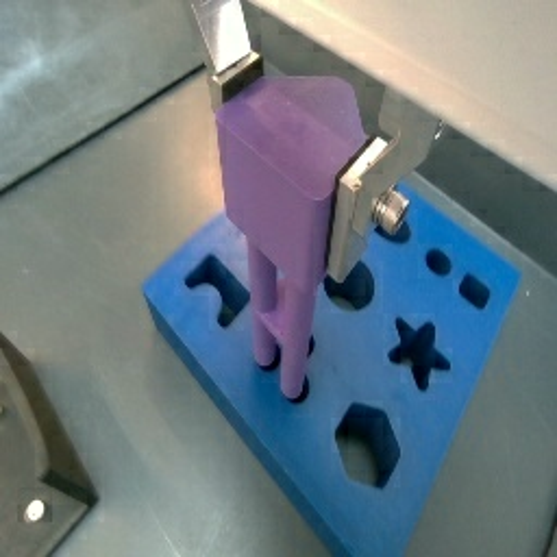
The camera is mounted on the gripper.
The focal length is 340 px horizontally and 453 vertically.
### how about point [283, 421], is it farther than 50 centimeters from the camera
no

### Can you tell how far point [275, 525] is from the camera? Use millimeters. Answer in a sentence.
The z-distance from the camera to point [275, 525] is 247 millimeters.

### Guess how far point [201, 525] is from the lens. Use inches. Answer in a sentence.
The distance between the lens and point [201, 525] is 9.7 inches.

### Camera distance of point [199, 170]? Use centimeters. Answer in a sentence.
The depth of point [199, 170] is 40.6 centimeters.

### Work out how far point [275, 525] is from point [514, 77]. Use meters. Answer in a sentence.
Point [275, 525] and point [514, 77] sit about 0.250 meters from each other.

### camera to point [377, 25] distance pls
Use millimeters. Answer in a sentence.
Point [377, 25] sits 76 millimeters from the camera.

